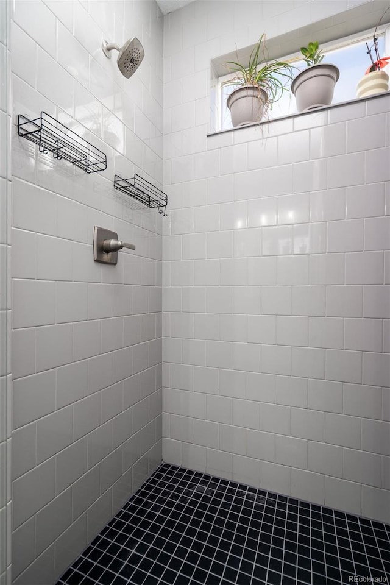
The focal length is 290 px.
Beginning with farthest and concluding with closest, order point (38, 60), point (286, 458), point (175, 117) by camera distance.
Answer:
1. point (175, 117)
2. point (286, 458)
3. point (38, 60)

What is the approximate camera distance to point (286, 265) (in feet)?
4.35

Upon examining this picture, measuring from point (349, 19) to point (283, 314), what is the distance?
138 centimetres

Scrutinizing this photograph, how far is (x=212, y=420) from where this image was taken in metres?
1.47

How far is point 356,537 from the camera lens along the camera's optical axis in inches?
43.4

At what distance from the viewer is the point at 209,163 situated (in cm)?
148

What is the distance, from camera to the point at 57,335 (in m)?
0.93

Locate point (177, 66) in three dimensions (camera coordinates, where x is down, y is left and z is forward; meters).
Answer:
(-1.23, 0.09, 1.57)

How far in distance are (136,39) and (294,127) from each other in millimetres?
736

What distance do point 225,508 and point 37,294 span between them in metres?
1.16

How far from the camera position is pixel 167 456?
156 centimetres

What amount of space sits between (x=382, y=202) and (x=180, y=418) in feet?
4.56

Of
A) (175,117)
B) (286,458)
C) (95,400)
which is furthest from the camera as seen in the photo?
(175,117)

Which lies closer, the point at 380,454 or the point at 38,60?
the point at 38,60

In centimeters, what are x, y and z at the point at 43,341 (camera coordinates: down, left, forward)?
(15, 46, 88)

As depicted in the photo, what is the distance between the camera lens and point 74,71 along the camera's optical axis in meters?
0.99

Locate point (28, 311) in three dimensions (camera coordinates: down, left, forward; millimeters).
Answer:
(56, 481, 837)

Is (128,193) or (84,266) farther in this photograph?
(128,193)

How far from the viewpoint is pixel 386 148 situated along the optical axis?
119 cm

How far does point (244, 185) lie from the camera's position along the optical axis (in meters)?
1.41

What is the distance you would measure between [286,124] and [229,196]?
40 centimetres

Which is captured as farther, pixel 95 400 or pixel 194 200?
pixel 194 200
